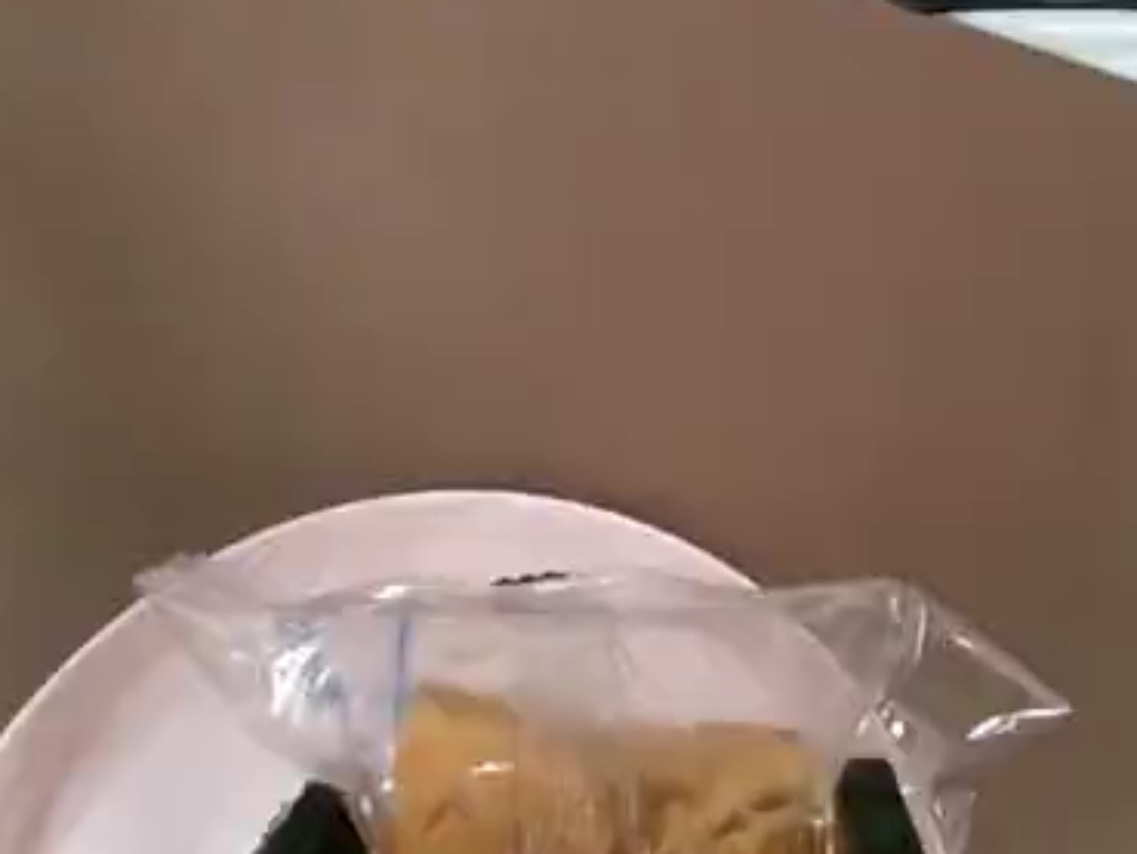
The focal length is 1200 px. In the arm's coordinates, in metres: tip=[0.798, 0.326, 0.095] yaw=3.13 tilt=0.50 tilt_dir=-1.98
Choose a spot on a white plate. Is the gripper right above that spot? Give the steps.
White plate: at (121, 716)
Where the gripper would land: (613, 799)
Gap right in the picture ≈ -0.080 m
Gap up in the picture ≈ 0.014 m
Picture right, in the arm's axes = (cos(yaw), sin(yaw)) = (cos(3.13), sin(3.13)) = (-1.000, 0.012)
Picture up, in the arm's axes = (-sin(yaw), cos(yaw)) = (-0.012, -1.000)
Move = gap right × picture right + gap up × picture up = -0.080 × (-1.000, 0.012) + 0.014 × (-0.012, -1.000) = (0.080, -0.015) m
Target = tip + move = (0.798, 0.326) + (0.080, -0.015) = (0.878, 0.311) m
Length of the move = √(0.080² + (-0.015)²) = 0.081 m
Lined up (within 0.02 m)? 0.081 ≥ 0.02, so no
